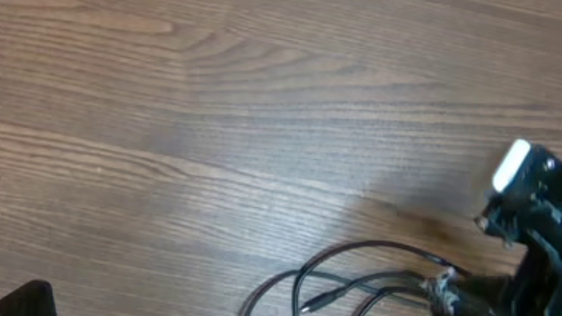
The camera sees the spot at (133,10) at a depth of 45 cm.
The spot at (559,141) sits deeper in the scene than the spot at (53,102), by 8 cm.
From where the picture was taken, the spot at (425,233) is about 47 cm away.
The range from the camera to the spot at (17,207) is 41 cm.
